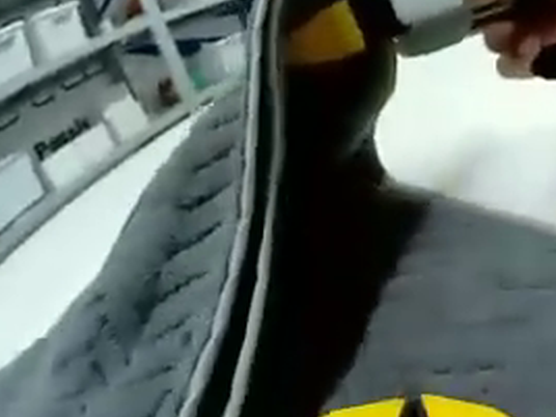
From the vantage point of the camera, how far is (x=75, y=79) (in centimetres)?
264.4

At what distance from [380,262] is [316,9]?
117mm

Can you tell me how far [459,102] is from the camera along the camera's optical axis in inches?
13.64

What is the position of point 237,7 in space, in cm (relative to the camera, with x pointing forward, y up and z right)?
(372.1, 178.8, -45.3)

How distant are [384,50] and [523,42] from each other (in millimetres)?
71

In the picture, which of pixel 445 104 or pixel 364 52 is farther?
pixel 445 104

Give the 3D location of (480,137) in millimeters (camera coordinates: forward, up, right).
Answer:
(270, 48, 133)

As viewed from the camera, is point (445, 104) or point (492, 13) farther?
point (445, 104)

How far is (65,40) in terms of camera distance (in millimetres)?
1947

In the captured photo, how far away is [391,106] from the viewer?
1.387 feet

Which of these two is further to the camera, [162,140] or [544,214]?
[162,140]

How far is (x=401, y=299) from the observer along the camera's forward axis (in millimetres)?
168

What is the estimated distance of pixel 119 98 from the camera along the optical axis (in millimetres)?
2779

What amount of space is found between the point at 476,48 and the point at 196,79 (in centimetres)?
297.6

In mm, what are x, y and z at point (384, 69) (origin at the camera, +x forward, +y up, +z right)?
(212, 71, 52)

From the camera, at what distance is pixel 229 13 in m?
3.73

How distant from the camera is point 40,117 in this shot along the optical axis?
96.59 inches

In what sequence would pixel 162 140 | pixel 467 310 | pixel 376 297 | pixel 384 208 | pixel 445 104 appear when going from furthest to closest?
pixel 162 140 → pixel 445 104 → pixel 384 208 → pixel 376 297 → pixel 467 310

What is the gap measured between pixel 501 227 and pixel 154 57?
10.822ft

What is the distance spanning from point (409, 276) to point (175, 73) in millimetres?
2538

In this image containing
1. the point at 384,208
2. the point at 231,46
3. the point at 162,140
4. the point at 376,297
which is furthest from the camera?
the point at 231,46

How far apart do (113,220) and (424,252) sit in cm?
46.5

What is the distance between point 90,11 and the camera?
104.98 inches
